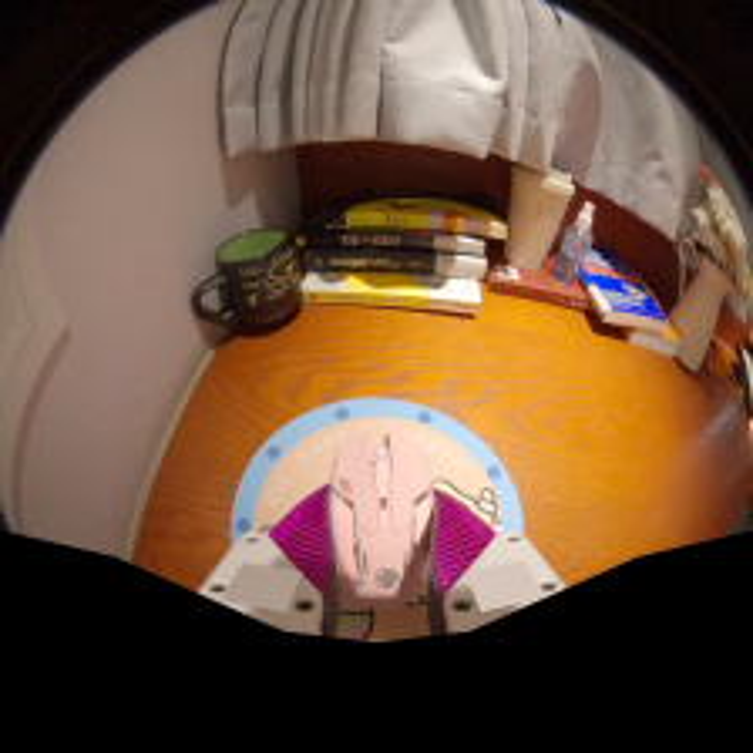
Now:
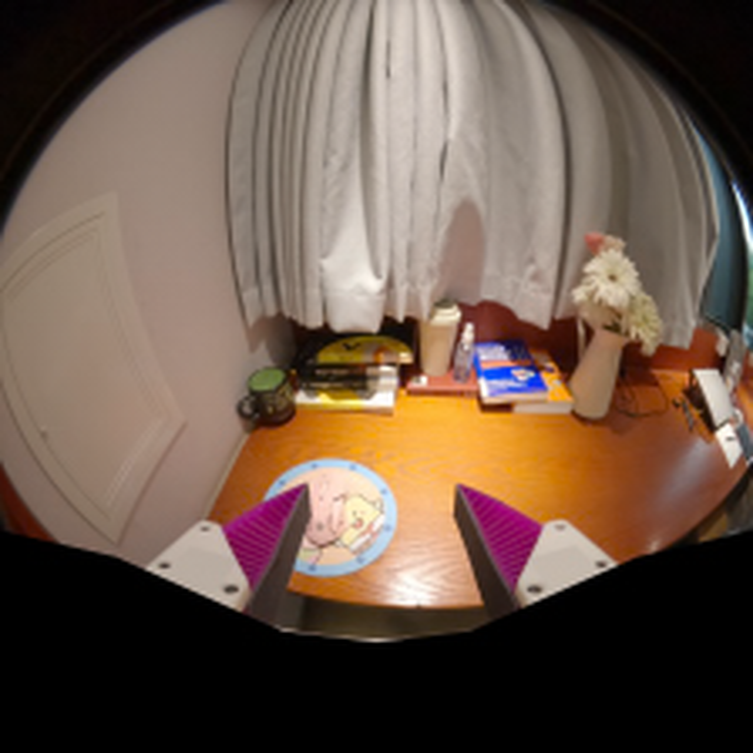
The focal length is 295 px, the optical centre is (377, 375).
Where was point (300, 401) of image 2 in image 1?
[311, 288]
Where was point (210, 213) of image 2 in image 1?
out of view
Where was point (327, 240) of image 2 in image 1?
[398, 28]
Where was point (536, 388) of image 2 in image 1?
[655, 314]
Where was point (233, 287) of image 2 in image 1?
[213, 101]
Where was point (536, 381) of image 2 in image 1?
[651, 305]
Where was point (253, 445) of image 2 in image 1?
[221, 372]
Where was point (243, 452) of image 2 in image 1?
[202, 386]
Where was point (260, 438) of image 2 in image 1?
[234, 358]
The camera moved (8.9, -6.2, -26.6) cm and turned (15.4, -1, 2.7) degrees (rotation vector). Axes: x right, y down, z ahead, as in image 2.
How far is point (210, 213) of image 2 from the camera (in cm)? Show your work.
Match in image 1: out of view, so can't triangulate
Depth by eye ≈ 37.8 cm
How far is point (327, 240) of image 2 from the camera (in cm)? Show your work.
Match in image 1: (398, 28)
Lens distortion: too large to triangulate
Depth by eye ≈ 44.3 cm
